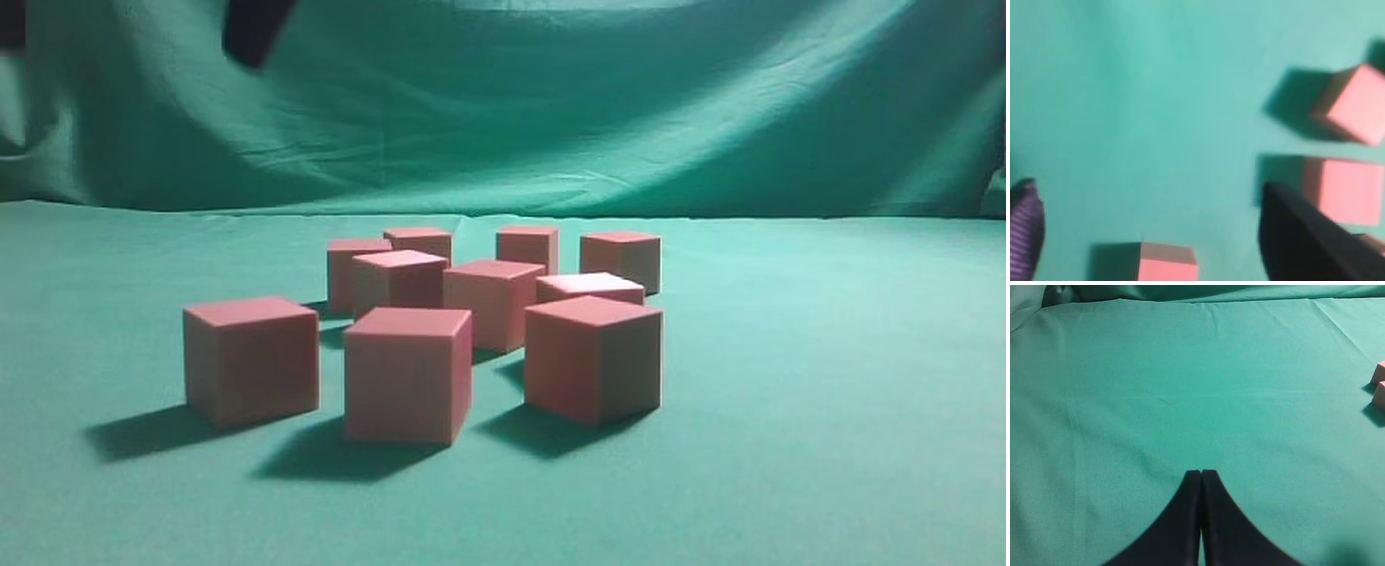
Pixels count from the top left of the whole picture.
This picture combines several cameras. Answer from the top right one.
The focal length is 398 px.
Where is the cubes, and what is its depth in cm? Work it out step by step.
Location: (1343, 189)
Edge pixels: (1298, 186), (1381, 195)
Size in pixels = √((1381 - 1298)² + (195 - 186)²) = 83 px
Physical size ≈ 4.2 cm
Distance = focal length · physical size / size in pixels = 398 · 4.2 / 83 = 20.1 cm
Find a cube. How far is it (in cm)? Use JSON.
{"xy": [1166, 270], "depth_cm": 19.9}
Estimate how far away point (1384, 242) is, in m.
0.225
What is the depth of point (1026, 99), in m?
0.232
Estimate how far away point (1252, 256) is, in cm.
22.5
